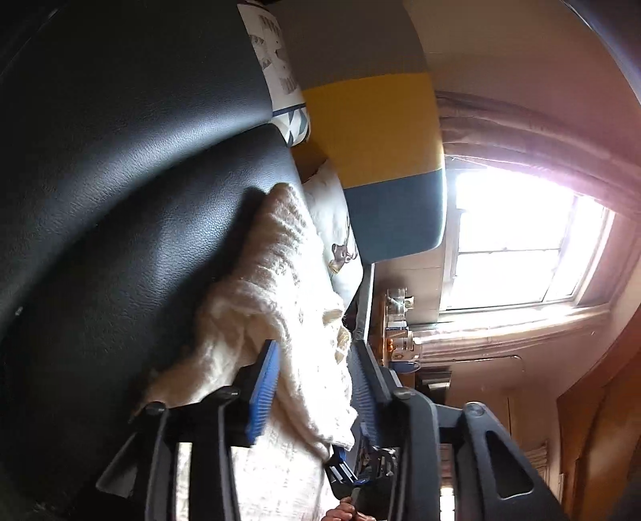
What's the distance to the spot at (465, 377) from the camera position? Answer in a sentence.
In this image, the depth of the spot at (465, 377) is roughly 211.1 cm.
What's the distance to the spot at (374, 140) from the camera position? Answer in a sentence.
In this image, the depth of the spot at (374, 140) is roughly 69.8 cm.
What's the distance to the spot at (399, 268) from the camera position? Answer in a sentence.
In this image, the depth of the spot at (399, 268) is roughly 139.2 cm.
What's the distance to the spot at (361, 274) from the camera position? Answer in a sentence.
In this image, the depth of the spot at (361, 274) is roughly 91.4 cm.
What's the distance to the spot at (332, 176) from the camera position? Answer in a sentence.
In this image, the depth of the spot at (332, 176) is roughly 71.0 cm.
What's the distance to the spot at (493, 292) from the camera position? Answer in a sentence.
In this image, the depth of the spot at (493, 292) is roughly 147.2 cm.
